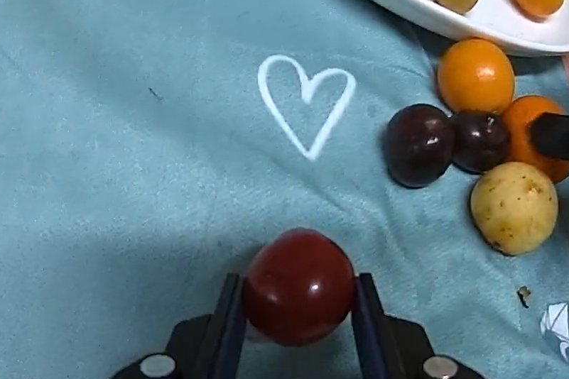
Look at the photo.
Suppose the robot spins its wrist half a turn around the camera's viewing axis. Would the yellow fruit located at column 513, row 208 then appear left or right of the red plum? -> left
After turning the picture upside down, would the yellow fruit located at column 513, row 208 end up nearer the top edge than the red plum? -> no
Wedging a spacer between the red plum and the yellow fruit located at column 513, row 208, should it be placed just right or left of the red plum in the image? -> right
Using the usual image convention with the origin at the top-left corner, which has a smaller row index: the red plum or the yellow fruit located at column 513, row 208? -> the yellow fruit
